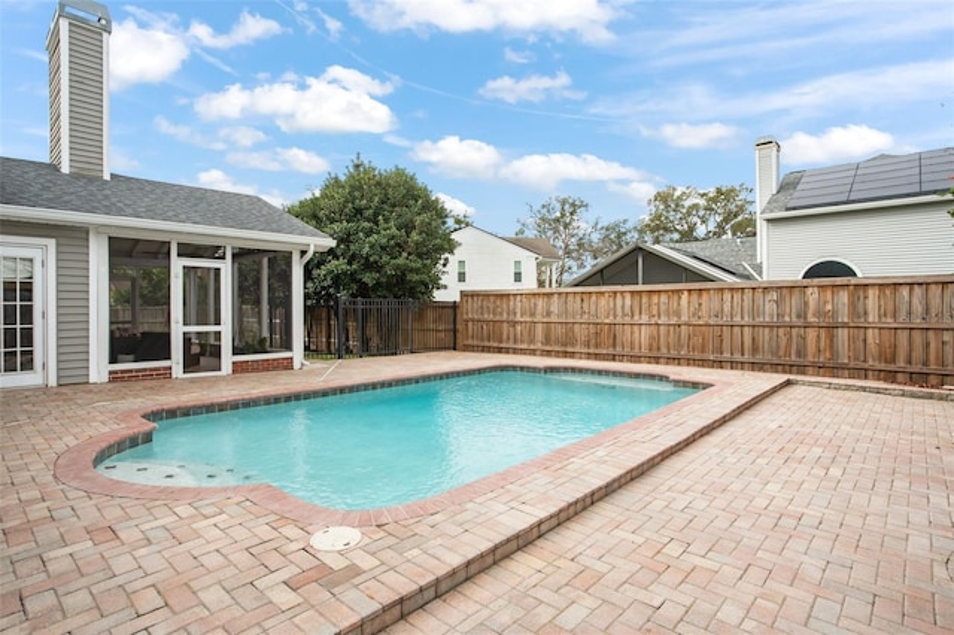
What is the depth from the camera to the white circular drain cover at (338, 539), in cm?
256.6
